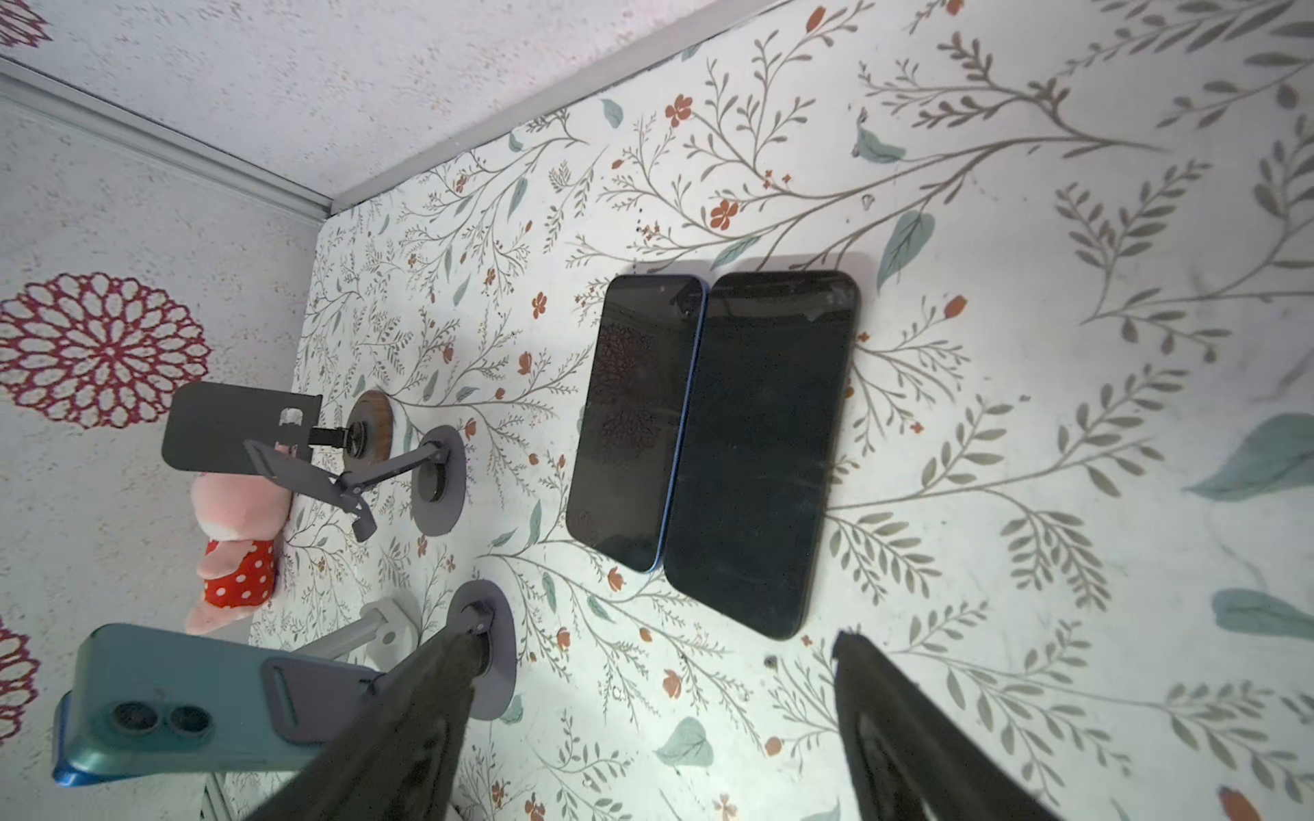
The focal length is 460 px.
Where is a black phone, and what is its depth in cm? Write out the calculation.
Location: (777, 326)
Edge pixels: (684, 433), (830, 459)
Apparent span = √((830 - 684)² + (459 - 433)²) = 148 px
Real span ≈ 6.9 cm
Depth = focal length × real span / apparent span = 460 × 6.9 / 148 = 21.4 cm
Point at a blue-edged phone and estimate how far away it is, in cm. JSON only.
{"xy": [171, 708], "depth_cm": 18.3}
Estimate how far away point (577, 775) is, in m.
0.25
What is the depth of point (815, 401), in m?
0.19
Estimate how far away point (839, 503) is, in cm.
19.0
